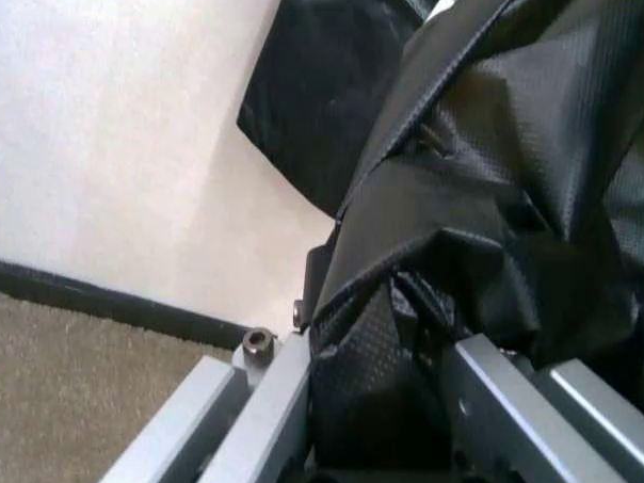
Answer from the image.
How far from the point at 228,55 is the point at 192,422 (centimetres)? Roughly is fine. Spell it out. Answer: Thirty centimetres
Could you estimate how far the point at 250,239 is from the camera (centimetres)? Roughly is fine. Spell it out. Answer: Forty-six centimetres
Estimate the distance from the camera to the point at 262,244. Answer in centimetres. Roughly is fine. Spell it out. Answer: Forty-seven centimetres
At what distance from the camera does the point at 192,422 appear (centimetres)? Roughly is fine. Spell it out. Answer: Seven centimetres
How much distance separates the camera from the point at 348,75 (centimetres)? Roughly is fine. Spell it out. Answer: Twenty-six centimetres
From this vantage point, how far off is the point at 533,441 (centimetres)? Roughly is fine. Spell it out. Answer: Six centimetres
Check whether the distance from the camera to the point at 226,141 is below 80 centimetres. Answer: Yes
